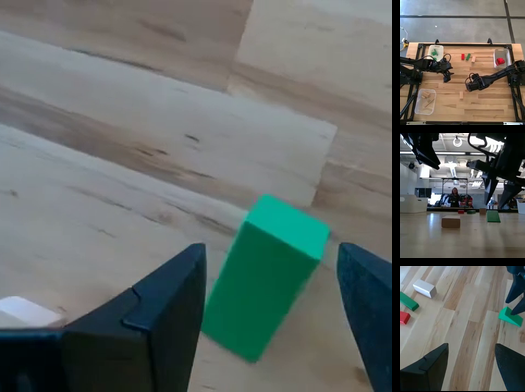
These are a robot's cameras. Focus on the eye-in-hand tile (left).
Input: Up-down offset from the TCP line to the green block @ column 267, row 275, per the wrist camera in meters?
Output: down: 0.017 metres
Input: Exercise: find the lateral displacement from the fingertips to the green block @ column 267, row 275. Measure in meters.
Output: left: 0.002 metres
